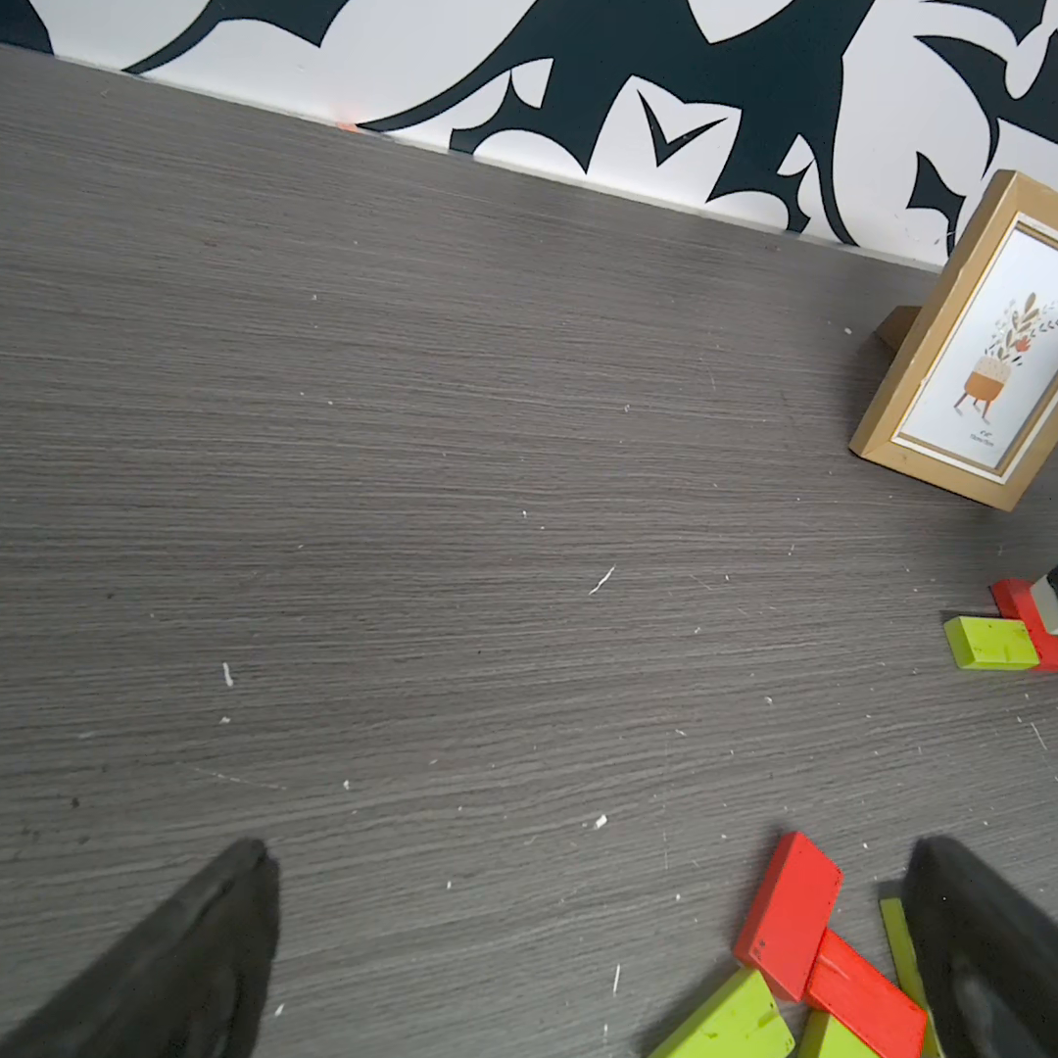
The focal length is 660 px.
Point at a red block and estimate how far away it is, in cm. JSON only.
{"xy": [789, 917], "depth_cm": 30.0}
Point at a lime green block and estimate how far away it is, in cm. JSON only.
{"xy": [730, 1043], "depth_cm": 26.8}
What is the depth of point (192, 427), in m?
0.332
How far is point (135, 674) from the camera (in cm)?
27.0
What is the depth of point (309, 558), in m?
0.319
